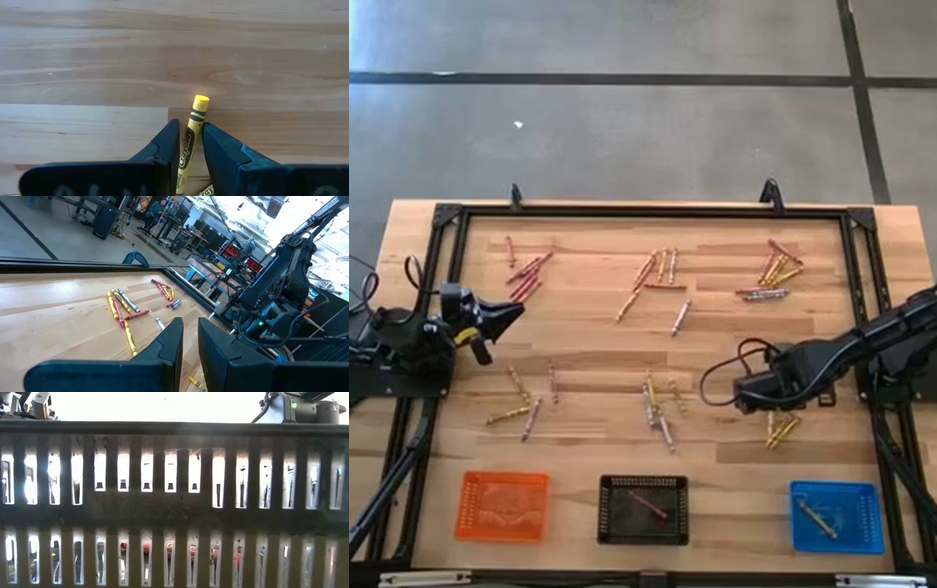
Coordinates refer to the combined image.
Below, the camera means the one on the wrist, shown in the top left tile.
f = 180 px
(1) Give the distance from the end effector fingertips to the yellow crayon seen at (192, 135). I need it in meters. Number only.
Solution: 0.005
